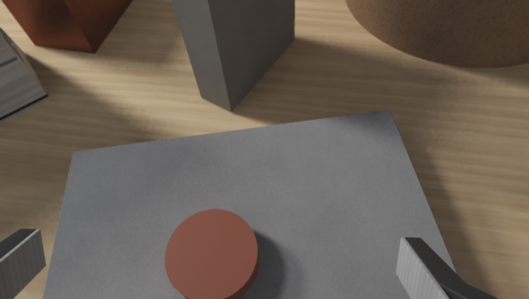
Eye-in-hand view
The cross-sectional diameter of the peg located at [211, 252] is 30 millimetres.
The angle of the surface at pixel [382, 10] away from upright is 10°.
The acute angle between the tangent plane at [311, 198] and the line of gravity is 90°.
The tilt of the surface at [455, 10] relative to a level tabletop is 80°.
